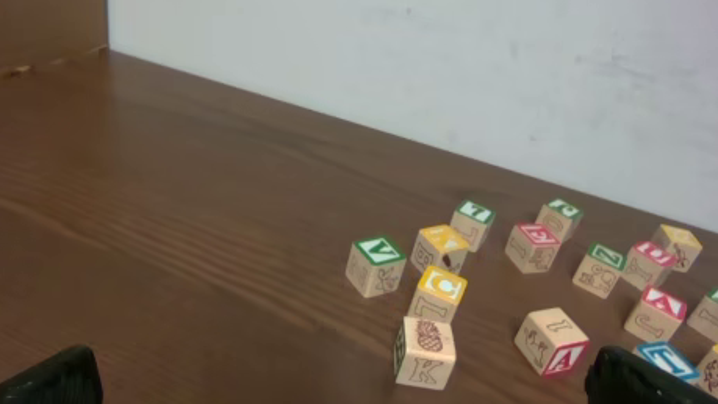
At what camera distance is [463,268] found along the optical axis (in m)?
0.427

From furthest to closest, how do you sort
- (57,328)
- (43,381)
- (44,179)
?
1. (44,179)
2. (57,328)
3. (43,381)

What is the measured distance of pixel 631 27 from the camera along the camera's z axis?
0.519m

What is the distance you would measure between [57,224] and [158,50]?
0.391 m

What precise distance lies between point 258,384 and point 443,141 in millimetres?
416

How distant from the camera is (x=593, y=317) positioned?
0.407 meters

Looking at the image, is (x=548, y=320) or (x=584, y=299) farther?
(x=584, y=299)

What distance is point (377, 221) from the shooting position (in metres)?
0.462

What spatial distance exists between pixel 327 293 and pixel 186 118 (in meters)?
0.307

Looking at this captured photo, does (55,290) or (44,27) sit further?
(44,27)

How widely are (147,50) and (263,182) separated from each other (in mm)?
350

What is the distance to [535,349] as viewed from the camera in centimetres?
34.1

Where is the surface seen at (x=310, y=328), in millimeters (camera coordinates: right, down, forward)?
(-32, 83, 336)

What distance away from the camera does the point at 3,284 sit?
1.027 feet

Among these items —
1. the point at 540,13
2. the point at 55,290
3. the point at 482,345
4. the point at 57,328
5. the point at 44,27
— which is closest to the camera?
the point at 57,328

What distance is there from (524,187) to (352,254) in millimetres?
291

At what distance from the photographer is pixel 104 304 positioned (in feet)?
1.039

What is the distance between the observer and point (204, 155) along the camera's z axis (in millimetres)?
501

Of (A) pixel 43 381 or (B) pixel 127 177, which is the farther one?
(B) pixel 127 177

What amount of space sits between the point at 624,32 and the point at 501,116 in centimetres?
14.8

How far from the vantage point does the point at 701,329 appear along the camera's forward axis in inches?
16.37

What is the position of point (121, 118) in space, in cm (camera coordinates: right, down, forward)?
(-25.6, -9.0, 53.5)

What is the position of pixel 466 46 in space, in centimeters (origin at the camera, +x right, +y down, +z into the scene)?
(12.0, -17.5, 57.3)
